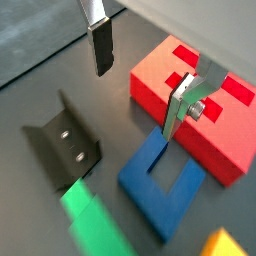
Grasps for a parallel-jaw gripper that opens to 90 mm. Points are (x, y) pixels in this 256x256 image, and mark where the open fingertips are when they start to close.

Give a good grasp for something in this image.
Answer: [[132, 151], [155, 177]]

